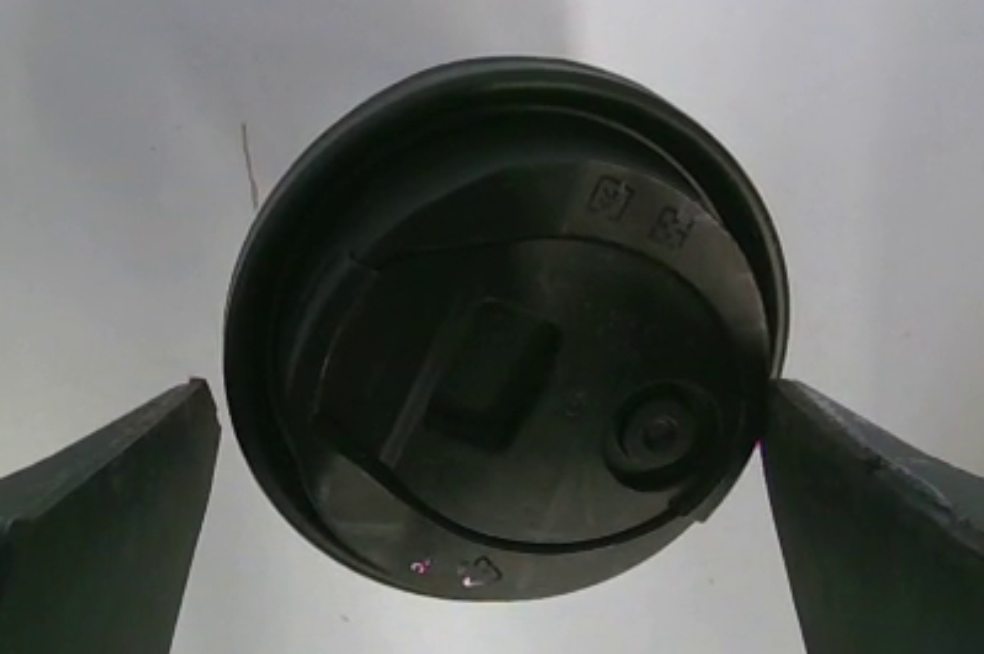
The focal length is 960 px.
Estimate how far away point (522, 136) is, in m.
0.128
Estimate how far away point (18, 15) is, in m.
0.198
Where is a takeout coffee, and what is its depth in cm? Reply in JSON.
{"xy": [503, 338], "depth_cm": 13.0}
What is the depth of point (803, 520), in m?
0.127
